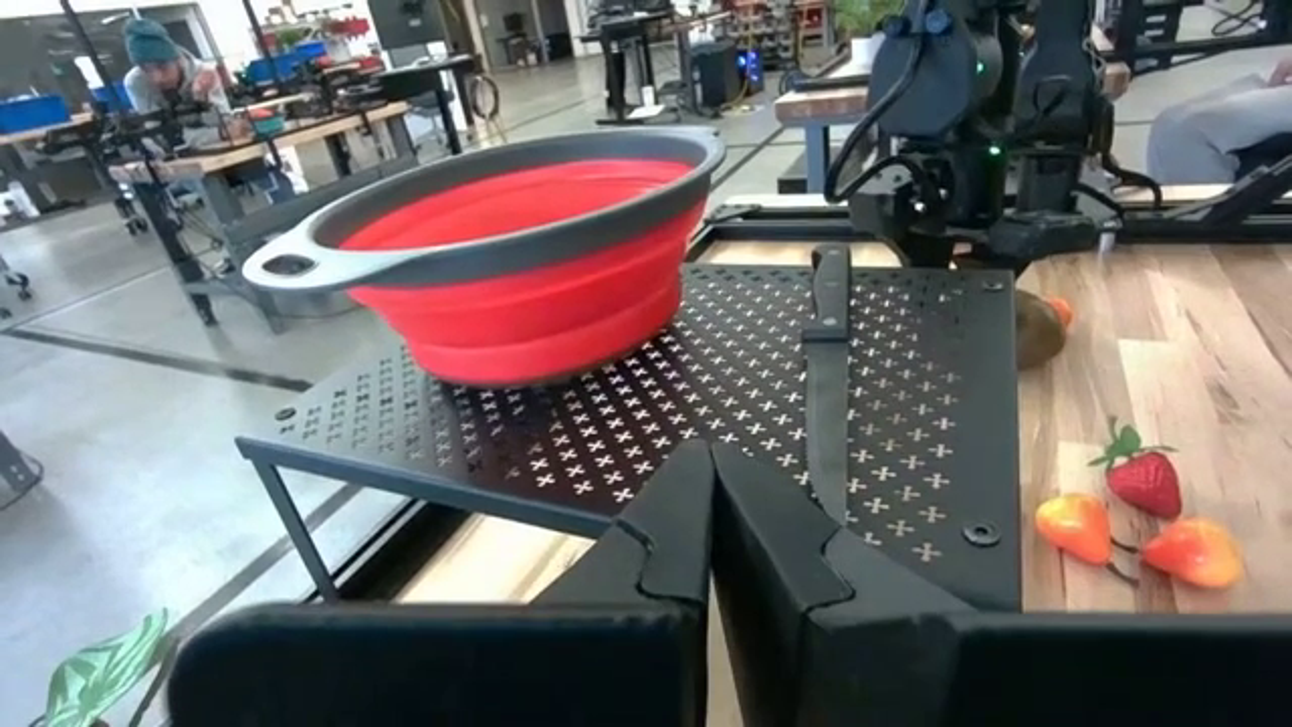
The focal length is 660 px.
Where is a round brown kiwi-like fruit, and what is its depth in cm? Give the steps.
Pixel: (1042, 334)
Edges: (1041, 299), (1041, 364)
Size in the image = 364 - 299 = 65 px
True size ≈ 4.8 cm
Depth = focal length × true size / size in the image = 660 × 4.8 / 65 = 48.7 cm
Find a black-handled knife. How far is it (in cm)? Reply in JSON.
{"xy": [828, 332], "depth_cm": 28.7}
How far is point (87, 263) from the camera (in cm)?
467.5
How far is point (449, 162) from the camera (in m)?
0.38
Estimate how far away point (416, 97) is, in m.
4.25
